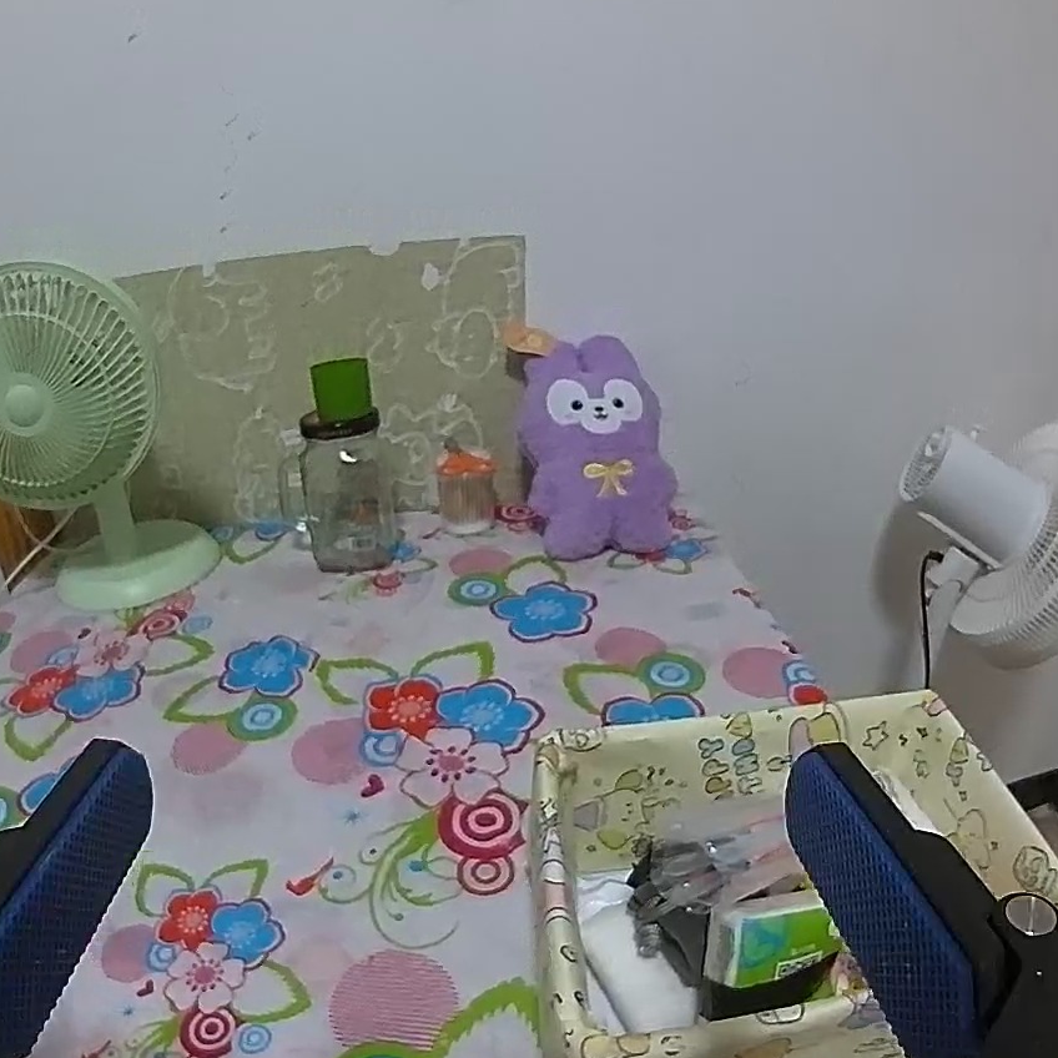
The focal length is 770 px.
<question>Of the green desk fan seen at column 39, row 358 or the purple plush toy seen at column 587, row 426, which would a right-moving sweep hit last?</question>
<answer>The purple plush toy</answer>
<question>Which side of the green desk fan seen at column 39, row 358 is the midpoint between the purple plush toy seen at column 587, row 426 and the green desk fan seen at column 39, row 358, left or right?</question>
<answer>Right</answer>
